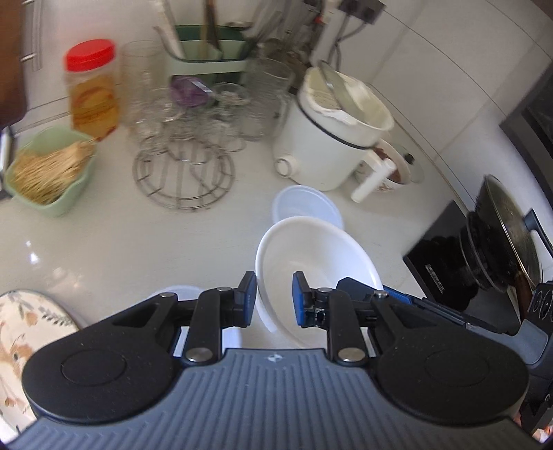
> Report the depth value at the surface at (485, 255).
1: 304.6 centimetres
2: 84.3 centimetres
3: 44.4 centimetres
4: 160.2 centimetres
3
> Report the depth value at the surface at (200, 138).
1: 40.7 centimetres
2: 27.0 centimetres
1
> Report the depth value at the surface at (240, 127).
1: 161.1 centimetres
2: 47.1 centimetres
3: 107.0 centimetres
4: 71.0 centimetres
2
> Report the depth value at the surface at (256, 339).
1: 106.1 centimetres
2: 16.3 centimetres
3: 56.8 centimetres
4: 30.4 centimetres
4
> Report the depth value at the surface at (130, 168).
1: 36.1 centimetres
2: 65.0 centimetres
1
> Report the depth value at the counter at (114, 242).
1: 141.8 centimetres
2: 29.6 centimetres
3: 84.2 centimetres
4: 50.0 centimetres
2
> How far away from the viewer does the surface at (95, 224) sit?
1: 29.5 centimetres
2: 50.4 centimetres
1
